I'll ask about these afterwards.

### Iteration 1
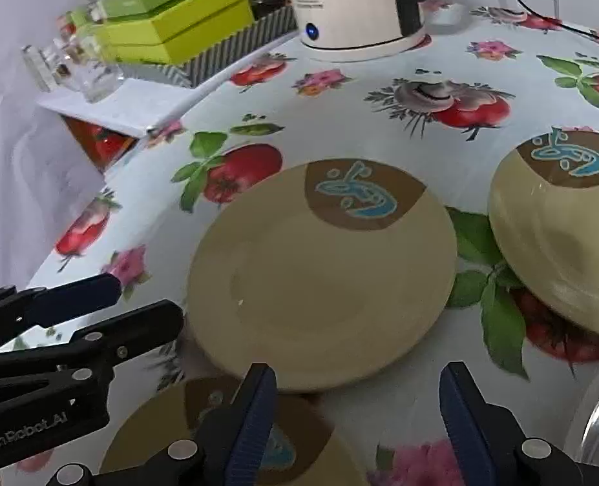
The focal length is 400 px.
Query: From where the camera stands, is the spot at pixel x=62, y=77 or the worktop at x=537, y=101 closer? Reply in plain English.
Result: Between the spot at pixel x=62, y=77 and the worktop at x=537, y=101, the one that comes first in depth is the worktop at x=537, y=101.
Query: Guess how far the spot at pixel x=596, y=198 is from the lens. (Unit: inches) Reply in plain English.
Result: The spot at pixel x=596, y=198 appears at a camera distance of 7.4 inches.
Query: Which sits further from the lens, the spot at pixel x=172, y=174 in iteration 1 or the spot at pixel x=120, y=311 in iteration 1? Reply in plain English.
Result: Depth comparison of the spot at pixel x=120, y=311 in iteration 1 and the spot at pixel x=172, y=174 in iteration 1: the farther is the spot at pixel x=172, y=174 in iteration 1.
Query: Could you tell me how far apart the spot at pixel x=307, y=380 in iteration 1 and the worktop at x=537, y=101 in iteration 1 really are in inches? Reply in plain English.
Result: The real-world distance between the spot at pixel x=307, y=380 in iteration 1 and the worktop at x=537, y=101 in iteration 1 is approximately 11.0 inches.

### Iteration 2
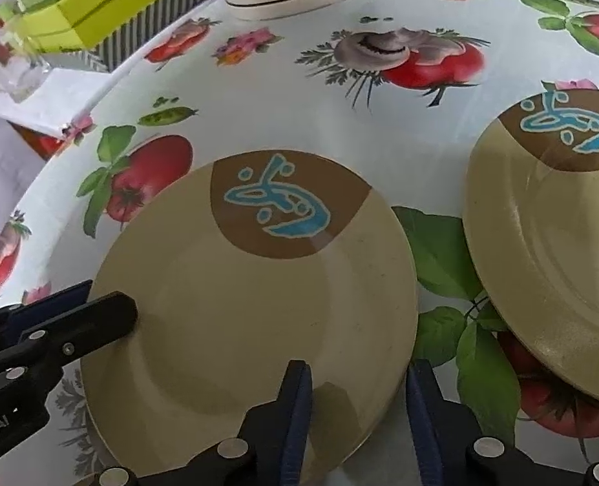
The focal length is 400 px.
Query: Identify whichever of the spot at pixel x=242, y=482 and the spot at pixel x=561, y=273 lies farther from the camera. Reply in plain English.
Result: Of the spot at pixel x=242, y=482 and the spot at pixel x=561, y=273, the one sitting further away is the spot at pixel x=561, y=273.
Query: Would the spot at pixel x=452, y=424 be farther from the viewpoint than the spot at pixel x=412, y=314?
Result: No
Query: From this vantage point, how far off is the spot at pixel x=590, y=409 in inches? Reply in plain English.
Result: The range from the camera to the spot at pixel x=590, y=409 is 3.9 inches.
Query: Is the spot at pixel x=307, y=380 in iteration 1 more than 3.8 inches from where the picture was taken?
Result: Yes

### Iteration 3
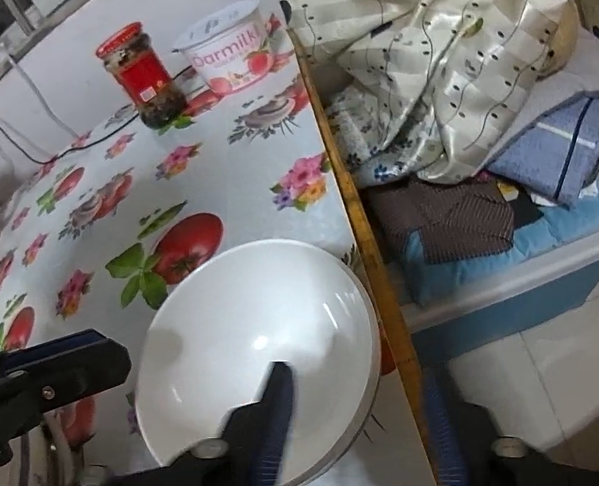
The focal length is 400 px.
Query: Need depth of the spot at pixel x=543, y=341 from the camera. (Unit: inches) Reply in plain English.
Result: The image puts the spot at pixel x=543, y=341 at a depth of 29.5 inches.

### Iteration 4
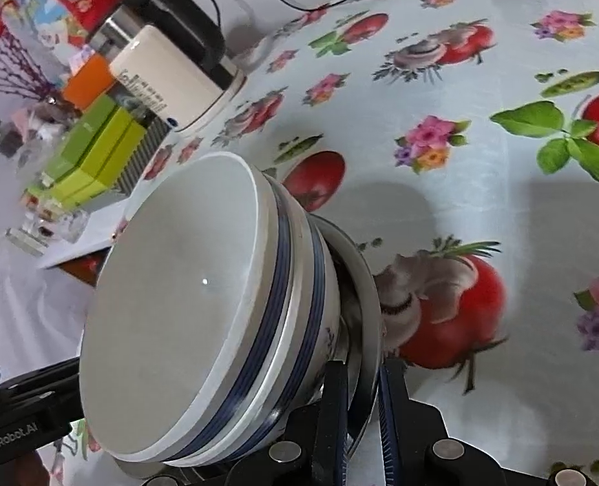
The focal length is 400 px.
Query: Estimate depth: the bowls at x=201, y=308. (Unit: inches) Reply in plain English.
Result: The bowls at x=201, y=308 lie at roughly 6.5 inches from the camera.

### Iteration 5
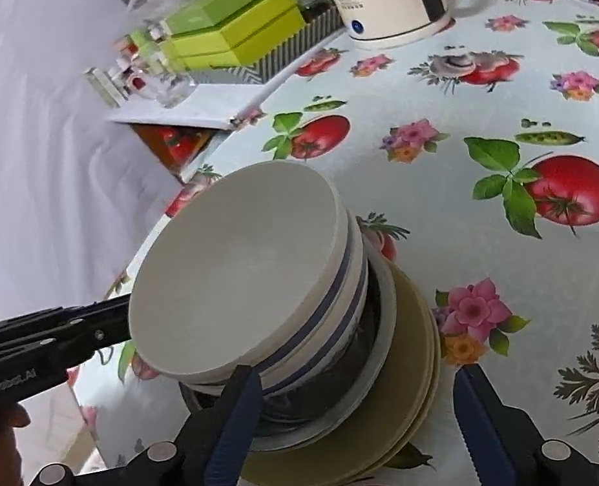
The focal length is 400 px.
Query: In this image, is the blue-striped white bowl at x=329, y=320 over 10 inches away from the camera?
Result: No
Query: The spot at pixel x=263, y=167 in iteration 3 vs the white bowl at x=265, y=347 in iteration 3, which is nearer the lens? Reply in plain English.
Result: Depth-wise, of the spot at pixel x=263, y=167 in iteration 3 and the white bowl at x=265, y=347 in iteration 3, the nearer is the white bowl at x=265, y=347 in iteration 3.
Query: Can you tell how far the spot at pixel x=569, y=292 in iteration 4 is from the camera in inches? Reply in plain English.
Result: The camera sees the spot at pixel x=569, y=292 in iteration 4 at a depth of 6.1 inches.
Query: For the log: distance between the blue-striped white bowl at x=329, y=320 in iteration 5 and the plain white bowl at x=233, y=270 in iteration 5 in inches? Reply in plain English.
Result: From the blue-striped white bowl at x=329, y=320 in iteration 5 to the plain white bowl at x=233, y=270 in iteration 5 it is 2.1 inches.
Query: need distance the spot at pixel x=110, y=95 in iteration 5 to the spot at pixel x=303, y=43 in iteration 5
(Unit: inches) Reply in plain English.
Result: Between the spot at pixel x=110, y=95 in iteration 5 and the spot at pixel x=303, y=43 in iteration 5, the distance is 27.3 inches.
